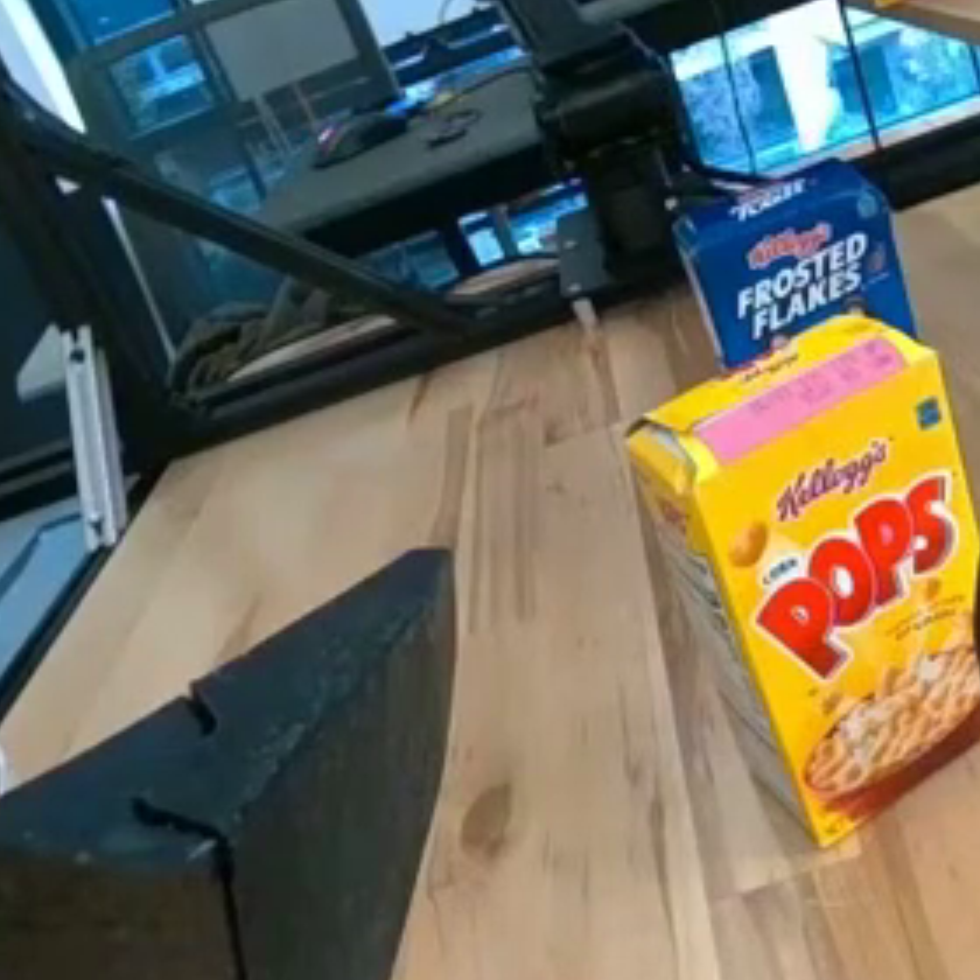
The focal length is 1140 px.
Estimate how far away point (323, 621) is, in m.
0.088
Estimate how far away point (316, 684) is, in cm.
7.6
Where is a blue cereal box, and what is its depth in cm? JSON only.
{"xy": [785, 250], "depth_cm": 41.7}
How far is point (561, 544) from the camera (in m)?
0.503
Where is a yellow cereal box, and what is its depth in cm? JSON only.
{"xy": [806, 505], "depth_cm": 27.5}
